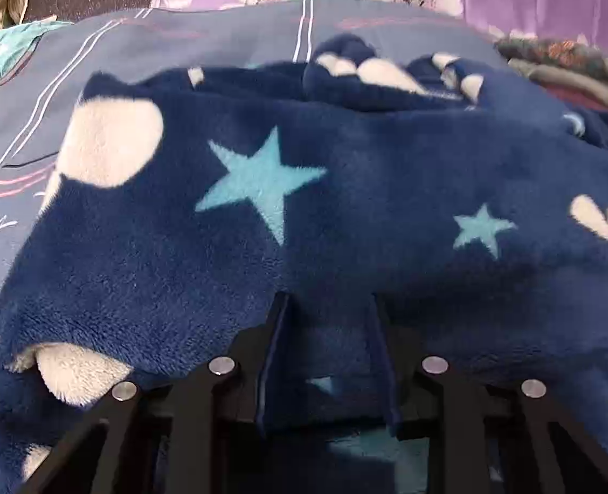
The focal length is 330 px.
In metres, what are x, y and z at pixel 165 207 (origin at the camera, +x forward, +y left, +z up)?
(0.123, 0.055, 0.015)

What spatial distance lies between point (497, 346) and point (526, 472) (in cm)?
6.4

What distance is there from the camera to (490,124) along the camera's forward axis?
145 millimetres

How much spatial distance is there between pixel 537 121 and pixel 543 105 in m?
0.029

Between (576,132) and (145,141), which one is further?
(576,132)

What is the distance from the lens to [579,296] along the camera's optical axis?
108 millimetres

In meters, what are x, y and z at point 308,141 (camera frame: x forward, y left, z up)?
(0.141, -0.001, 0.046)

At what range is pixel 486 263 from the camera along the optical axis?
0.376 ft

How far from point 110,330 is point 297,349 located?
6.5 cm

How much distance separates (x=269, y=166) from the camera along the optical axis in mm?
135

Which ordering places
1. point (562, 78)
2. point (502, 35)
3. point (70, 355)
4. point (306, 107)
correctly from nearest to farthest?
point (70, 355), point (306, 107), point (562, 78), point (502, 35)

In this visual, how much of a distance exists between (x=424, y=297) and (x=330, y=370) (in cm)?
4.2

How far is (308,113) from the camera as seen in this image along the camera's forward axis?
5.86 inches

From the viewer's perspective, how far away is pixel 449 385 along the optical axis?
0.221ft

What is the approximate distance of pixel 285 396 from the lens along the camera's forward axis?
9.6 cm

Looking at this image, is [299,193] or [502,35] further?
[502,35]

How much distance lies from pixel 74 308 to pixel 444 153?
16.8cm

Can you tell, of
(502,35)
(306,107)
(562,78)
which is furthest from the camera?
(502,35)

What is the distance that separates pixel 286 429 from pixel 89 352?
0.072 metres

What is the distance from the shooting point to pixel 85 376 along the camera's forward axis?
3.53 inches

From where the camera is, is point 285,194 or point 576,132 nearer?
point 285,194

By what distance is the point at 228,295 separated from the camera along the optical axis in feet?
0.364

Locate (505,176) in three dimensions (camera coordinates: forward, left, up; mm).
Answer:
(135, -96, 32)
